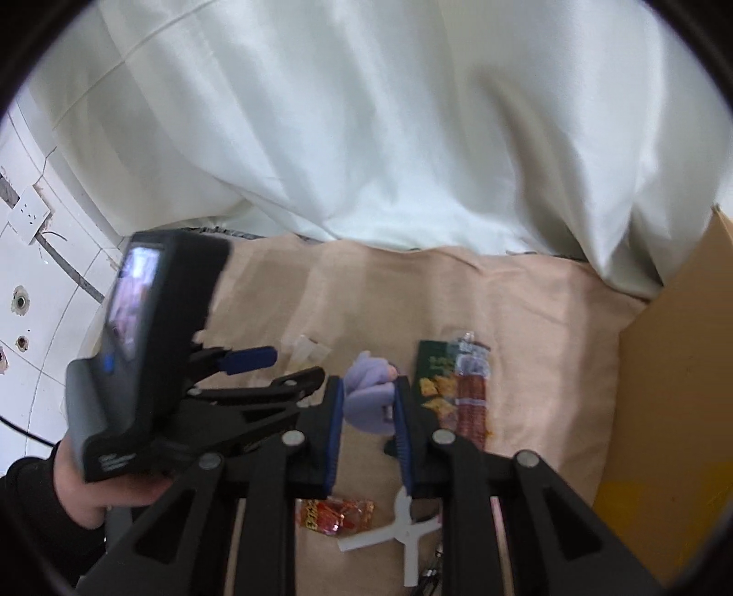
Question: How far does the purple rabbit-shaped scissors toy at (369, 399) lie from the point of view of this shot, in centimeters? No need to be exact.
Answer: Approx. 12 centimeters.

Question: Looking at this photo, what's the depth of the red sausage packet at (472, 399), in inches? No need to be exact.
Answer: Approx. 7 inches.

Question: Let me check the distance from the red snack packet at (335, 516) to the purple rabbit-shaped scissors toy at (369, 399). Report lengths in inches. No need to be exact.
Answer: Approx. 4 inches.

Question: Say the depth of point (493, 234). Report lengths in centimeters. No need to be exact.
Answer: Approx. 27 centimeters.

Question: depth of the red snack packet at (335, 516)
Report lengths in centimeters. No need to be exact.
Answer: Approx. 15 centimeters.

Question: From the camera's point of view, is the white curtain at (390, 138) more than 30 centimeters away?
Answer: Nope.

